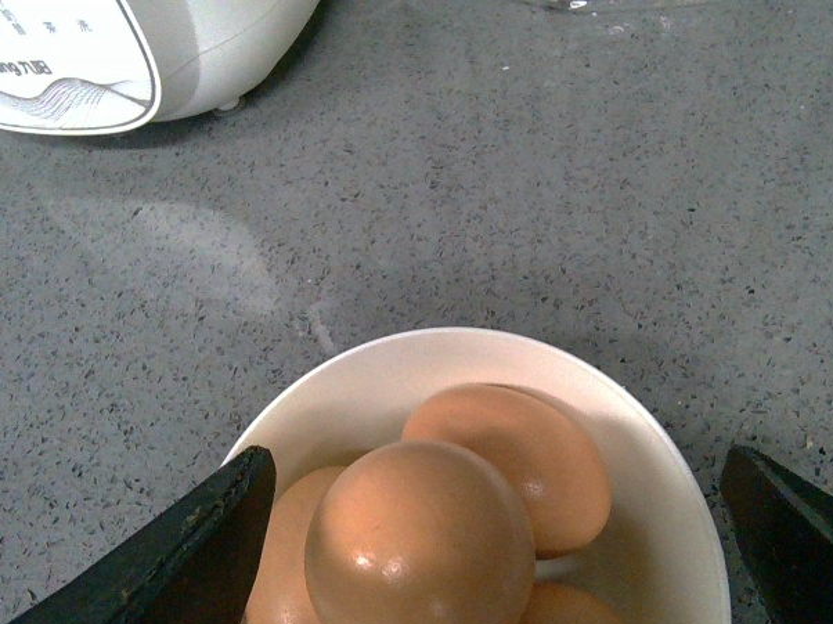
The distance from the fingertips to the white bowl at pixel (664, 526) is 4.9 centimetres.
Pointing the fingers straight at the top egg at pixel (417, 555) calls for a shift of 1.2 centimetres to the left and 0.1 centimetres down.
From the viewpoint of this photo, the top egg at pixel (417, 555) is 8.3 centimetres away.
